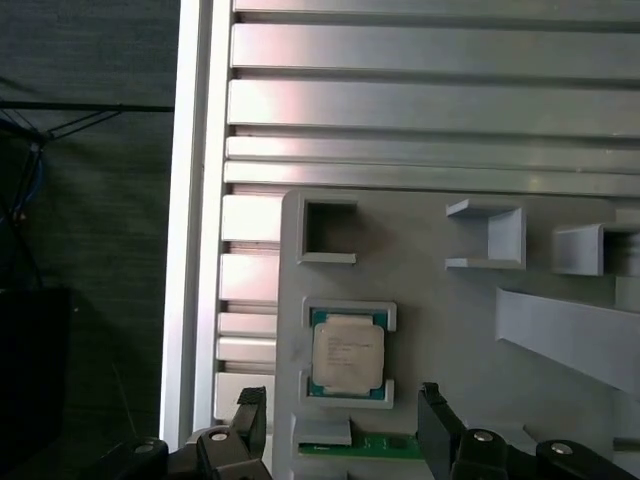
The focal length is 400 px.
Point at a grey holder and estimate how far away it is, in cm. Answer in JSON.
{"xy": [501, 222], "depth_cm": 23.2}
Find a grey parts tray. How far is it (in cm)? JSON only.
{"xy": [401, 235], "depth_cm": 25.2}
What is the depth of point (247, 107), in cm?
26.5
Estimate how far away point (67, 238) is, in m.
1.116
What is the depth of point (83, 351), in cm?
109.6
